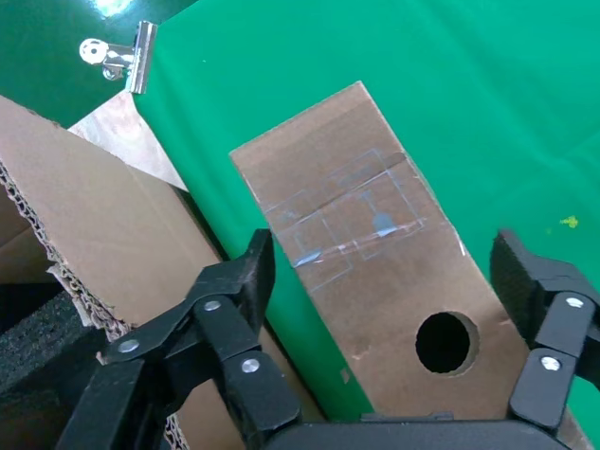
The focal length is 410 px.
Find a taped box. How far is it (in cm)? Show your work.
Pixel: (323, 207)
Edge pixels: (320, 312), (456, 232)
Apparent size = sqrt((456 - 320)**2 + (312 - 232)**2) = 158 px
Real size ~ 5.4 cm
Depth = focal length * real size / apparent size = 410 * 5.4 / 158 = 14.0 cm
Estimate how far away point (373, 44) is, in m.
0.385
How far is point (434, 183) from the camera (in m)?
0.378
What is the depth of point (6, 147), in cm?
17.9
